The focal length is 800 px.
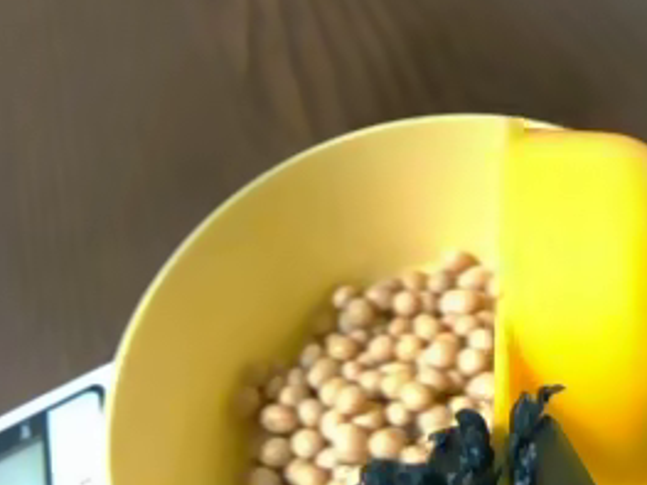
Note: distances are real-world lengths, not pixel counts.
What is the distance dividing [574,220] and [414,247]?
91 mm

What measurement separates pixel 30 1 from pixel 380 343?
310 mm

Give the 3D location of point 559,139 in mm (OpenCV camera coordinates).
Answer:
(37, -16, 120)

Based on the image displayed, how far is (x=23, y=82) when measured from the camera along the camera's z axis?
14.84 inches

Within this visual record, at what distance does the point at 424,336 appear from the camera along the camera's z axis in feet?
0.61

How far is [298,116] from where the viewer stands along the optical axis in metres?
0.32

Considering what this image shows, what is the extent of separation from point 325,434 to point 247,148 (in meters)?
0.16

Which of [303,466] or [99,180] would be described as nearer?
[303,466]

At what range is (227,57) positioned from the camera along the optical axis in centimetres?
35.2

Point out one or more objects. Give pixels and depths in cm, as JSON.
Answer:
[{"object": "beans", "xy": [350, 414], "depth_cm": 17.6}, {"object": "scoop", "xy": [606, 291], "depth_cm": 10.3}]

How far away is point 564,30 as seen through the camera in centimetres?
31.0

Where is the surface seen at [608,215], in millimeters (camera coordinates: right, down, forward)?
(40, -4, 108)

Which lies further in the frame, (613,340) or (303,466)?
(303,466)

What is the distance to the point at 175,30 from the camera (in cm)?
37.4

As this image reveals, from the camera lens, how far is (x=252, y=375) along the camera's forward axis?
0.623ft

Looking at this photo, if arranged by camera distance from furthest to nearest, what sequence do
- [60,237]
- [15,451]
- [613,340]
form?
[60,237], [15,451], [613,340]

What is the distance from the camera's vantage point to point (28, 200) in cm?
32.8

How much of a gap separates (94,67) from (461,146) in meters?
0.24
